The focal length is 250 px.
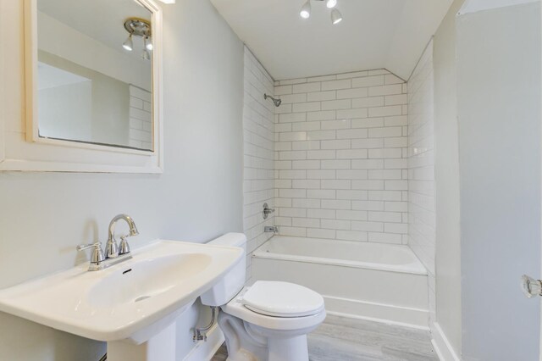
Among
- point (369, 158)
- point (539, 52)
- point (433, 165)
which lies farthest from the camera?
point (369, 158)

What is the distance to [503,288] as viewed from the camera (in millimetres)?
1339

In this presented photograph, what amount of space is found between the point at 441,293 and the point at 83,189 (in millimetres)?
2172

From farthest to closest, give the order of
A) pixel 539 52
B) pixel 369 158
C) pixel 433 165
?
pixel 369 158, pixel 433 165, pixel 539 52

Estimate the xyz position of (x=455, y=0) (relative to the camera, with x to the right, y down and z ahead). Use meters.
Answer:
(1.06, -1.03, 1.43)

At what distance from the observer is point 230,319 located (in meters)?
1.57

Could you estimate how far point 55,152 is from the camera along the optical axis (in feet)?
2.73

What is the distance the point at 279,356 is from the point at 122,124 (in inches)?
58.7

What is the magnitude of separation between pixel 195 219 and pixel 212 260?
624 millimetres

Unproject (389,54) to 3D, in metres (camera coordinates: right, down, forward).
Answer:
(1.14, -1.21, 2.40)

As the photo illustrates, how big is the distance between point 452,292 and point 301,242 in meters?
1.60

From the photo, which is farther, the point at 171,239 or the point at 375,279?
the point at 375,279

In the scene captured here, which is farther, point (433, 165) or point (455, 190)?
point (433, 165)

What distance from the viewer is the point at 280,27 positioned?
2.02 metres

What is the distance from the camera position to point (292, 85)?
306 centimetres

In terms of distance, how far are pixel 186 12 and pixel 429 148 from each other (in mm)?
1950

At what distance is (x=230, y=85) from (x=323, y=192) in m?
1.60

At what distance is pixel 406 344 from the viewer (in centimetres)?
182

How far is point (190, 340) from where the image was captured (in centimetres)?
149

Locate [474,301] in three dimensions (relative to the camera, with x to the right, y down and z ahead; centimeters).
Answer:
(114, 67, 139)

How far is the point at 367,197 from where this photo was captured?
2807 mm

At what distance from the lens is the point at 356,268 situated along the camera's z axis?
7.20ft

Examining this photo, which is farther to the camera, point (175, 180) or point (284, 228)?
point (284, 228)
